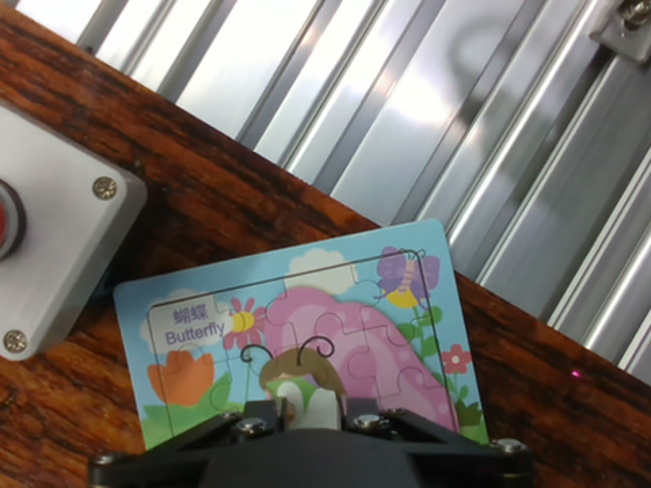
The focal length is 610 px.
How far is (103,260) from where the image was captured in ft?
0.717

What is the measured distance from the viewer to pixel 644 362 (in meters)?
0.287

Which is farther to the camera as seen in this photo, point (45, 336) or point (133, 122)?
point (133, 122)

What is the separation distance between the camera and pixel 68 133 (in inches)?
10.50

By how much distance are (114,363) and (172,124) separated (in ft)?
0.356

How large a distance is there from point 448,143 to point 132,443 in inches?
7.67

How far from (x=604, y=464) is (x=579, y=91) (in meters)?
0.172

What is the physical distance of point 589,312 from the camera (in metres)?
0.285

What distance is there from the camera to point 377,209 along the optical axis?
0.912 feet

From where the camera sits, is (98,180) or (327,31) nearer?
(98,180)

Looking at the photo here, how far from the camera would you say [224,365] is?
10.54 inches

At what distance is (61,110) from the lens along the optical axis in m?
0.266

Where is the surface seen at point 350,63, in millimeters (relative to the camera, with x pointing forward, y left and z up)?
(276, -11, 82)

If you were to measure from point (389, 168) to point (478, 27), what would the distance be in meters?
0.076

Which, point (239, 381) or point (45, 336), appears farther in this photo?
point (239, 381)

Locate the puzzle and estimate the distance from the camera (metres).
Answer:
(345, 336), 0.271 metres

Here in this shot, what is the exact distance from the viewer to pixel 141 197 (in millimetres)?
224

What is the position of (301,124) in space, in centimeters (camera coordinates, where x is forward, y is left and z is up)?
(27.5, 1.1, 5.4)
